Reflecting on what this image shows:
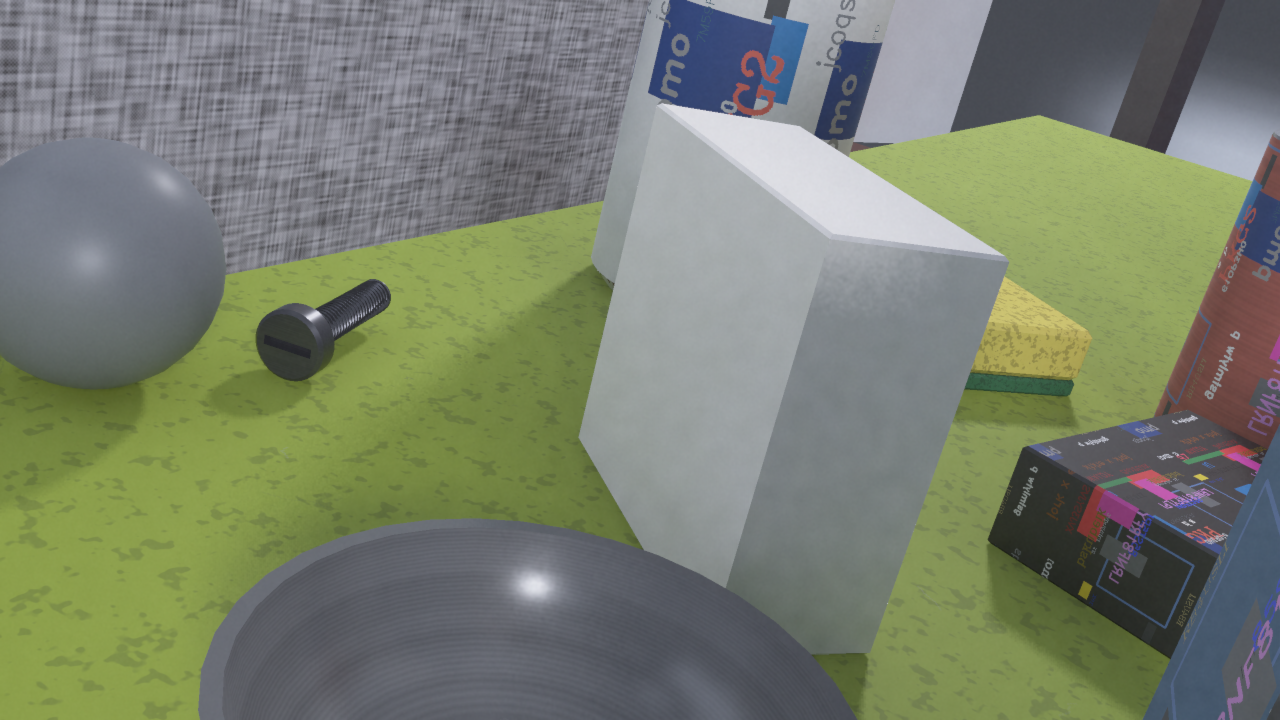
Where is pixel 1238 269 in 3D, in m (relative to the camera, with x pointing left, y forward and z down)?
(-0.187, 0.397, -0.028)

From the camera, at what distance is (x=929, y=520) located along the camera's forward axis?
0.33m

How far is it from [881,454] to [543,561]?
0.07 meters

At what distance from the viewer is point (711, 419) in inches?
10.11

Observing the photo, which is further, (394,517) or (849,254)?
(394,517)

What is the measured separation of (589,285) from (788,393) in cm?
21.9

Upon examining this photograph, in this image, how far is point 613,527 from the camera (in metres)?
0.29

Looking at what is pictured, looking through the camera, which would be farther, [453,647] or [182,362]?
[182,362]

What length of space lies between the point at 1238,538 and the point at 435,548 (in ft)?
0.42

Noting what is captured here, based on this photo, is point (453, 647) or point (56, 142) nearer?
point (453, 647)

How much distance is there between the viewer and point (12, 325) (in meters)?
0.27

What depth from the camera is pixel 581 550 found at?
0.23 metres

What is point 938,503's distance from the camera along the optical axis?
344 mm

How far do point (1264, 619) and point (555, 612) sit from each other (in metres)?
0.12

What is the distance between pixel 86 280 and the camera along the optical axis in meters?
0.26

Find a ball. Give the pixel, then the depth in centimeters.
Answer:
(103, 263), 26.4 centimeters

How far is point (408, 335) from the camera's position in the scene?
0.37m

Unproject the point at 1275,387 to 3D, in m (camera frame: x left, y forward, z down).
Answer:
(-0.193, 0.385, 0.008)
